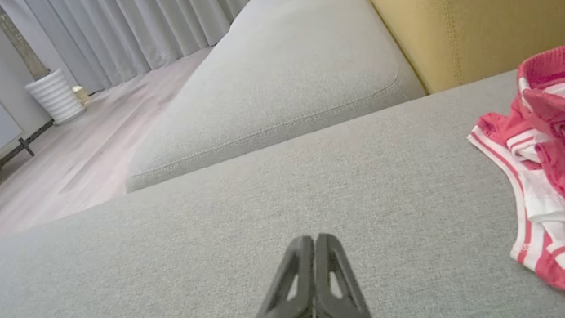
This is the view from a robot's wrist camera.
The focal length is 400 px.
between the spot at pixel x=164, y=145 and the spot at pixel x=19, y=67 which is further from camera
Reply in plain English. -> The spot at pixel x=19, y=67 lies farther out.
Camera-to-potted plant at x=57, y=93 range? Reply in plain English. -> The depth is 344 cm.
Depth-wise, how much farther is the spot at pixel x=7, y=36 than the spot at pixel x=502, y=19? Reply in plain English. -> My estimate is 281 cm.
What's the straight distance from the spot at pixel x=410, y=88 over to the potted plant at x=57, y=93? Reply in plain English. -> Just about 346 cm.
Range to the spot at pixel x=120, y=2? Reply in plain English. -> Close to 386 cm.
Not the pixel distance, the real one: how far is the spot at pixel x=164, y=145 from the spot at pixel x=120, y=2? Reply in plain English. -> Somewhere around 359 cm.
